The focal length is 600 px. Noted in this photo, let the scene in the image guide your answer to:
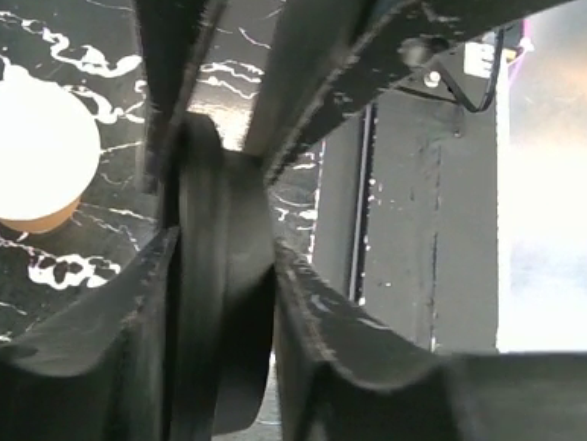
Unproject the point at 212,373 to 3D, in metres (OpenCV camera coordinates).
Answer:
(-0.016, 0.029, 0.116)

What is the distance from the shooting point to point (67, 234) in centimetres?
41.6

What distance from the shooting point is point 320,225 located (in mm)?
483

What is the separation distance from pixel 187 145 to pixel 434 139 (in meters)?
0.430

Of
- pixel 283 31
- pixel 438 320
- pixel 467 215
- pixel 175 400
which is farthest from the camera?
pixel 467 215

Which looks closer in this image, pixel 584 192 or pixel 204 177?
pixel 204 177

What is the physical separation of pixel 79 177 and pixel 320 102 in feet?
0.831

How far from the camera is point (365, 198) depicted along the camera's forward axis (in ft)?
1.642

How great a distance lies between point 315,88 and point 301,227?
358 mm

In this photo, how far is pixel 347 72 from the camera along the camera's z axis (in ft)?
0.368

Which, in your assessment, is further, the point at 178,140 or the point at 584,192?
the point at 584,192

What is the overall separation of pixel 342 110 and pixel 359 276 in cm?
36.6

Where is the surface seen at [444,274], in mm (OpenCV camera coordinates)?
(121, 43, 500)

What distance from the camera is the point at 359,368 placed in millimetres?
70

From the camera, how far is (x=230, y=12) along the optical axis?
1.656 ft

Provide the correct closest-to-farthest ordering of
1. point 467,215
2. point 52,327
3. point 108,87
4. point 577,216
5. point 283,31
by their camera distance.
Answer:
point 52,327 < point 283,31 < point 108,87 < point 467,215 < point 577,216

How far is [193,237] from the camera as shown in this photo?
117mm

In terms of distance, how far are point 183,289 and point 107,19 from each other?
0.416 meters

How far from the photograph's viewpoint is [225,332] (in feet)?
0.388

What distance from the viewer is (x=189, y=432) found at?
0.120m

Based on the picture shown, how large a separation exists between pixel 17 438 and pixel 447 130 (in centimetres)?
52.6

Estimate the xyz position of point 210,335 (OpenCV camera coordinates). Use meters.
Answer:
(-0.016, 0.022, 0.115)

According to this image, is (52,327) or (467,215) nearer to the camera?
(52,327)
